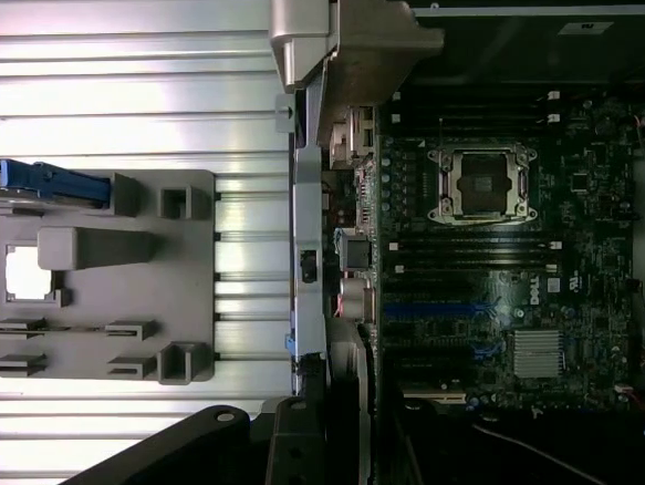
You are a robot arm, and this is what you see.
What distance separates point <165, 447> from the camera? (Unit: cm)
8.7 centimeters

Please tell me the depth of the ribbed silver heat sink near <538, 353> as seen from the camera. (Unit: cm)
40.0 centimeters

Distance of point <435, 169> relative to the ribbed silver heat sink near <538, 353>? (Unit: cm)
19.5 centimeters

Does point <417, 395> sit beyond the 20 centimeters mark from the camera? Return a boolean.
true

